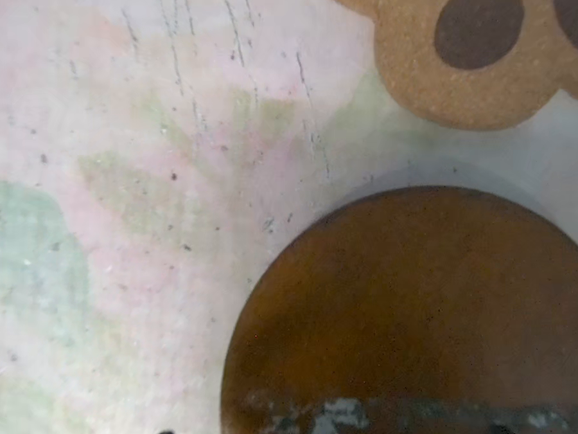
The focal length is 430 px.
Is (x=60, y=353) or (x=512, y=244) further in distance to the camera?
(x=60, y=353)

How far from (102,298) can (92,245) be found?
14 mm

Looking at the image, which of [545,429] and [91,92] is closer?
[545,429]

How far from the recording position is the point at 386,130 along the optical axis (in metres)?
0.120

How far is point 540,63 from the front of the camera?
111 mm

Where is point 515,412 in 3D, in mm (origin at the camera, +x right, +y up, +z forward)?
(56, -45, 104)

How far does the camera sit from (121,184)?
0.128m

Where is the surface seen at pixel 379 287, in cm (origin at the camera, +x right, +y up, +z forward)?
(2.3, -1.6, 10.7)

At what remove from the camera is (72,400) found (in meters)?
0.133

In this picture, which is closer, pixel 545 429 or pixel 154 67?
pixel 545 429

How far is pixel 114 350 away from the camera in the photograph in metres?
0.131

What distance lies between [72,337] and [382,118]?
10.7 cm

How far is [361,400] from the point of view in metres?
0.108

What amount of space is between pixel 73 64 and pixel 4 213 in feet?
0.148

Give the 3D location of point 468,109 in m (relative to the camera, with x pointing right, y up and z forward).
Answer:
(0.050, 0.028, 0.115)

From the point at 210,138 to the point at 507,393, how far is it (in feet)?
0.326

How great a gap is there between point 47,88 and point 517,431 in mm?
153

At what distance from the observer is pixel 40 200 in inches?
5.16

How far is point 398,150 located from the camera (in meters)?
0.119

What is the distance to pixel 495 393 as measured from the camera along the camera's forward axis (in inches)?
4.12
